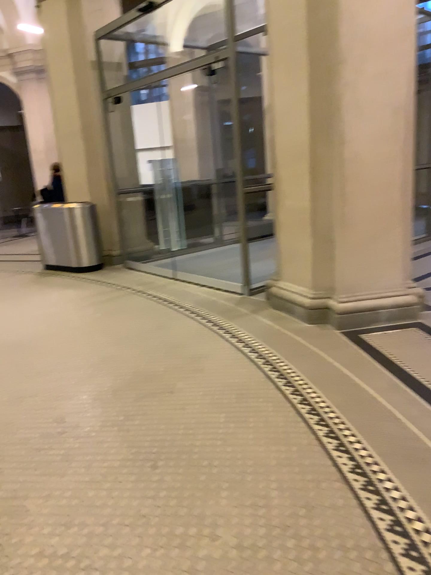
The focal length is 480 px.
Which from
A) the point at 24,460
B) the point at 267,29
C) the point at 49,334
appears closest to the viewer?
the point at 24,460

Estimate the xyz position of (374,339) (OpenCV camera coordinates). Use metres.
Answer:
(1.25, 0.45, 3.72)

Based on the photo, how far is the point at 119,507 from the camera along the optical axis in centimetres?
206

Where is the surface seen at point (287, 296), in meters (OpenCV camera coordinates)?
(0.67, 0.14, 4.41)

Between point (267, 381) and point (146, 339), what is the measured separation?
52.4 inches

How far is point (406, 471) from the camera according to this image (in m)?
2.16

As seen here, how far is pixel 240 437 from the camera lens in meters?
2.53

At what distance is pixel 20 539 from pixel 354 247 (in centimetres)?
311

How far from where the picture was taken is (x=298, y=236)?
4227 mm

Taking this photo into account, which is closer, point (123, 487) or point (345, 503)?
point (345, 503)

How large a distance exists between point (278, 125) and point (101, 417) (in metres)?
2.78

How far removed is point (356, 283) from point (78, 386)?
2.38 metres

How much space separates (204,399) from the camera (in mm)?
2963

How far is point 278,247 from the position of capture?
4449 millimetres

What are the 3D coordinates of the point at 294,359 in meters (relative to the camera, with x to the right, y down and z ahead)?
(0.58, 0.57, 3.46)

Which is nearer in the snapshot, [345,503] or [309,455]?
[345,503]

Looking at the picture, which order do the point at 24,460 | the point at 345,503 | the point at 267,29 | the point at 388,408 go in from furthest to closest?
the point at 267,29
the point at 388,408
the point at 24,460
the point at 345,503

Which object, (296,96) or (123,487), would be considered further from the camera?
(296,96)

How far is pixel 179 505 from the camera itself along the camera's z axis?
6.72 feet

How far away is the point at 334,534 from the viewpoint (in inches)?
71.9

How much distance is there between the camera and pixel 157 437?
2.57m

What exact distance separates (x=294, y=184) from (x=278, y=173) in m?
0.21

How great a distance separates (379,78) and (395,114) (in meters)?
0.32
